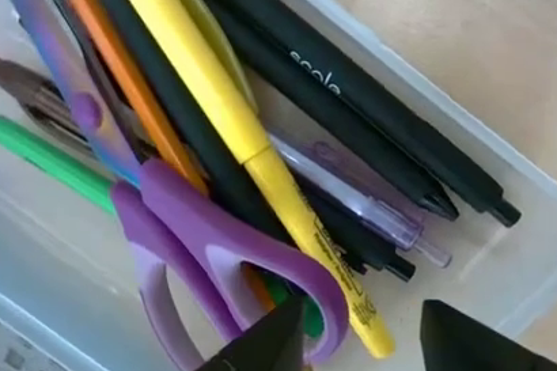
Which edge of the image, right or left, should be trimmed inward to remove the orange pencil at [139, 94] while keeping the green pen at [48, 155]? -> right
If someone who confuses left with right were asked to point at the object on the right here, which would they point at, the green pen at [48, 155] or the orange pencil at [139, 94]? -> the green pen
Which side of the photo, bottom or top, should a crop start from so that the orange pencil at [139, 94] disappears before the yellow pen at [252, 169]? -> top
